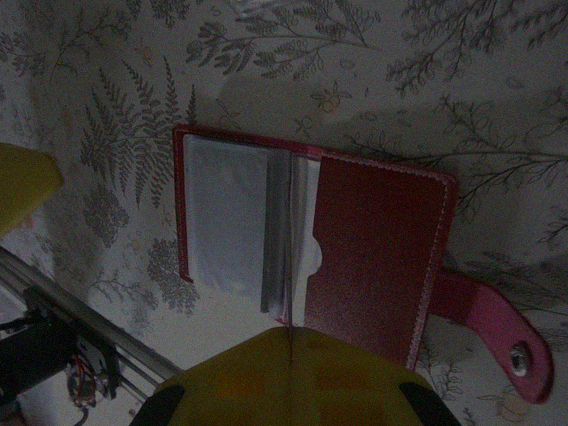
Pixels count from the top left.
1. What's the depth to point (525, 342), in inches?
4.2
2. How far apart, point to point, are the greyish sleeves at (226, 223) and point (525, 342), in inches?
5.5
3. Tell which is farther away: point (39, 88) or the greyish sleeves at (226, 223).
point (39, 88)
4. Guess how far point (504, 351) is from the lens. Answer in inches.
4.6
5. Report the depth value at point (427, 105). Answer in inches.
5.1
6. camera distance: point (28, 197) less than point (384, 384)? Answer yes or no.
No.
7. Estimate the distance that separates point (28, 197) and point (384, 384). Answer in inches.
5.7
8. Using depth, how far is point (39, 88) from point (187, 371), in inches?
13.2
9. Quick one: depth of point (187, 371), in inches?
2.7
